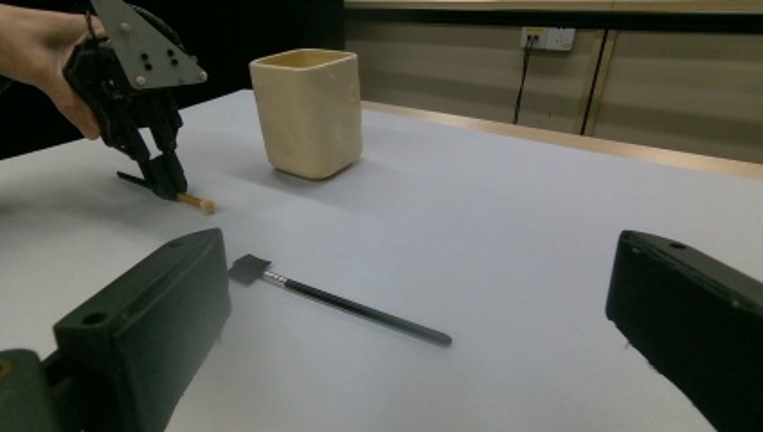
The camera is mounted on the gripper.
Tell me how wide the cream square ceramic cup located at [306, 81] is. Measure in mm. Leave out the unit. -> 98
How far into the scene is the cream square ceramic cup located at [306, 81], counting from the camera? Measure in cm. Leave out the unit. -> 33.4
